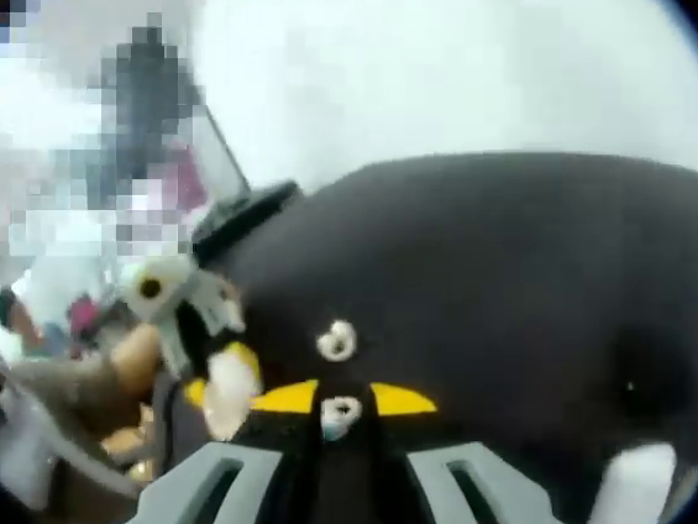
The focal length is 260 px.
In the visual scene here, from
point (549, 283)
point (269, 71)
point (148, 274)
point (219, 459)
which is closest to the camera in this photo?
point (219, 459)

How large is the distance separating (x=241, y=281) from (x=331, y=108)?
60.3 cm

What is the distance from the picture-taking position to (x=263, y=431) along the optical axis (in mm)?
62

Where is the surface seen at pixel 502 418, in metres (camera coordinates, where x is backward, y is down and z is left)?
(-0.098, 0.079, -0.078)

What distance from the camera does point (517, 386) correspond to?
10.7 centimetres

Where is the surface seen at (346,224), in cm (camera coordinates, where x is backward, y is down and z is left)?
(-41.6, -6.0, 0.4)

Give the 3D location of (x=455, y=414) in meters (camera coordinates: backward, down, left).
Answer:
(-0.113, 0.081, -0.056)

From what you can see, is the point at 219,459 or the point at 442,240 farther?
the point at 442,240

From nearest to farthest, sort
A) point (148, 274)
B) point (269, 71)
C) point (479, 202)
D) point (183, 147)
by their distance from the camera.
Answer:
point (148, 274) → point (479, 202) → point (183, 147) → point (269, 71)

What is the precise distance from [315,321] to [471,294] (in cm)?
13.9

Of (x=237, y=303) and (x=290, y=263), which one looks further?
(x=290, y=263)

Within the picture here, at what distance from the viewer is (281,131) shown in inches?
40.58

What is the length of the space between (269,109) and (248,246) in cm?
73.8

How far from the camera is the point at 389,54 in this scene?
0.435 m

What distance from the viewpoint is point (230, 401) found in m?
0.134

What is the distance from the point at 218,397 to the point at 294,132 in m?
1.039

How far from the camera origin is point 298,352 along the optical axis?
0.692 ft

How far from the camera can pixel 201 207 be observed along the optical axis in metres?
0.655

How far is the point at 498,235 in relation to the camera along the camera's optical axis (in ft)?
0.719

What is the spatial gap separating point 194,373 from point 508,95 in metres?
0.572

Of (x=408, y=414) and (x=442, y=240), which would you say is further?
(x=442, y=240)

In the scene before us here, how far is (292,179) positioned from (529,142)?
3.679 ft

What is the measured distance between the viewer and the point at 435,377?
0.455ft
